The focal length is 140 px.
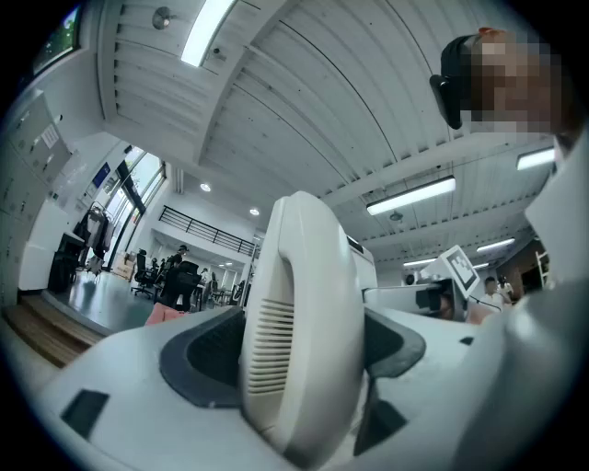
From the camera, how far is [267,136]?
4.563 feet

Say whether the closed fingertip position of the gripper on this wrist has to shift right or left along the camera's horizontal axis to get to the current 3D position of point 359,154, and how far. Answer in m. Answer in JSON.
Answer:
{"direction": "right", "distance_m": 0.753}

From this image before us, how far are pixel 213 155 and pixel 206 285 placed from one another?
446.8 cm

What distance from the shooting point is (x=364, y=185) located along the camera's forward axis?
1623 millimetres

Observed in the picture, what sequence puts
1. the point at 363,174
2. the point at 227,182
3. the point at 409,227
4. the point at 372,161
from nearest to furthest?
the point at 372,161 → the point at 363,174 → the point at 227,182 → the point at 409,227

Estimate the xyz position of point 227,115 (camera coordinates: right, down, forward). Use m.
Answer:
(-0.744, -1.349, 1.150)

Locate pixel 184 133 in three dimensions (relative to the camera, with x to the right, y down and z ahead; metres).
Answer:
(-1.502, -1.404, 1.317)

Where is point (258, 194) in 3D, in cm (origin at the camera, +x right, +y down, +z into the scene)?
(-61.1, -70.2, 220.5)

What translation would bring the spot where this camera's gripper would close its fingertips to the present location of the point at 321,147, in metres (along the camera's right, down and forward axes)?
(0.303, -1.088, 1.316)

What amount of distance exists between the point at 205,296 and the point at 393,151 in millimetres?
6240

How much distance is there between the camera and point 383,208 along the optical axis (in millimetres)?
1605

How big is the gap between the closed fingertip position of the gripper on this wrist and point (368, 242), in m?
3.678

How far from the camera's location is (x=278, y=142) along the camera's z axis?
1.445m

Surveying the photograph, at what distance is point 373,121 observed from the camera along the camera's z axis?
39.99 inches

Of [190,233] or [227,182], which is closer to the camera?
[227,182]

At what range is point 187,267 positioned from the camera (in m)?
1.725

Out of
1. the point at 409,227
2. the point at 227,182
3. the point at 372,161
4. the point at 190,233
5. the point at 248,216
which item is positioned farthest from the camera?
the point at 248,216

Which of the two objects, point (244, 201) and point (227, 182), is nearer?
point (227, 182)

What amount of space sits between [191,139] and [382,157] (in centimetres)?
250.8

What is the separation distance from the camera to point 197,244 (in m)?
5.909

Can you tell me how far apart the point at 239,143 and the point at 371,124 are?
1540mm

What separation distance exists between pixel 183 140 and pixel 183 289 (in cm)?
218.4

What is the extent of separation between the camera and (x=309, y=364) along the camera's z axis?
0.167 ft

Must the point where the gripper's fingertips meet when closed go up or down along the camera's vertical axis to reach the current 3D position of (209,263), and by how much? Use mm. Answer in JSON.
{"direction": "down", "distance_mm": 1405}

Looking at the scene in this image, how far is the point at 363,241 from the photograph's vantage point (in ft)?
11.084

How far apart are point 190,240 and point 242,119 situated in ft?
21.423

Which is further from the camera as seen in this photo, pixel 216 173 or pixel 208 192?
pixel 208 192
